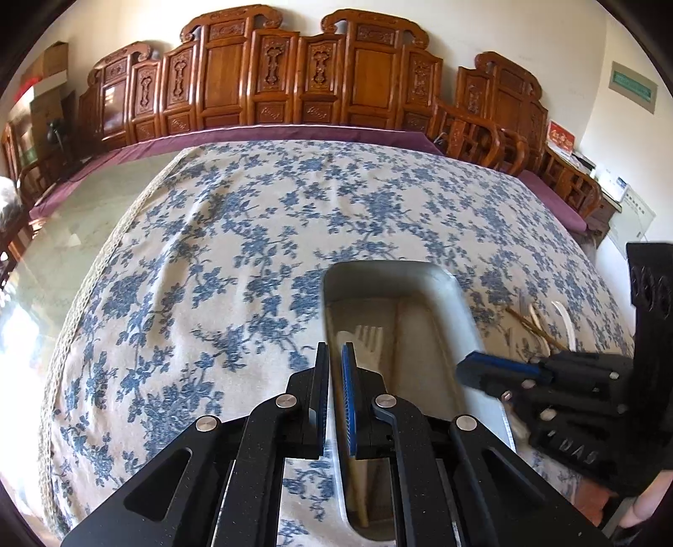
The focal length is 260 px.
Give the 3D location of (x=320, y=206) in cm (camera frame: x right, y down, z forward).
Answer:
(-2.2, -11.5, 36.0)

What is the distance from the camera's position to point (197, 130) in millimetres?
974

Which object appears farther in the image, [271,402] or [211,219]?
[211,219]

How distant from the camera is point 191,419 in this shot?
16.4cm

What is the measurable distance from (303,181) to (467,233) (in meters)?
0.279

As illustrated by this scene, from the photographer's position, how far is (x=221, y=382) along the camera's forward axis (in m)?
0.189

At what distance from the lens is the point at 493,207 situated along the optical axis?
17.55 inches

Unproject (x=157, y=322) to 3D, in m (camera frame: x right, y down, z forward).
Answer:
(-0.178, 0.036, 0.213)

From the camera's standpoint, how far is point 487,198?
468 millimetres

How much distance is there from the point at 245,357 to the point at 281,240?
5.98 inches

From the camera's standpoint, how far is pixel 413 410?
0.074m

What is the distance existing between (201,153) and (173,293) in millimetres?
410

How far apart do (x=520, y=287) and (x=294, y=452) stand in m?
0.368

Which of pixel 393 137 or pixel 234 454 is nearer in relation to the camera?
pixel 234 454

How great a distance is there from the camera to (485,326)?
252 mm

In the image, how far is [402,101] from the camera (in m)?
0.980

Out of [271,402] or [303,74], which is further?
[303,74]

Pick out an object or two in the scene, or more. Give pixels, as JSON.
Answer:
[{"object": "long clear tray", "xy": [458, 303]}]
